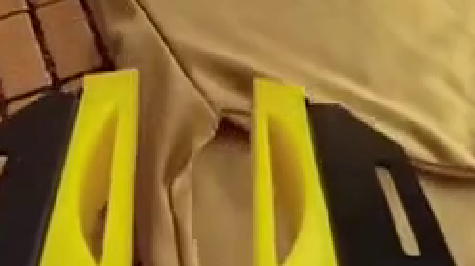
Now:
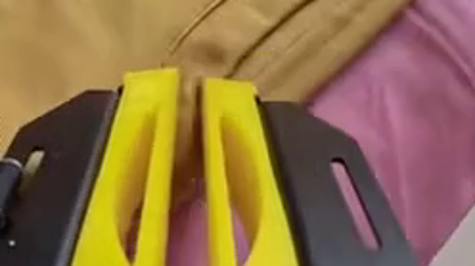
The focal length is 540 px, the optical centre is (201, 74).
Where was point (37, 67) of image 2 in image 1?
out of view
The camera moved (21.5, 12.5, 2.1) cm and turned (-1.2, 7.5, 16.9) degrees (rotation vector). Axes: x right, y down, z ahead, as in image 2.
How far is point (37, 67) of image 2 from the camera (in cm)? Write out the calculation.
Match in image 1: out of view, so can't triangulate
Depth by eye ≈ 18.9 cm
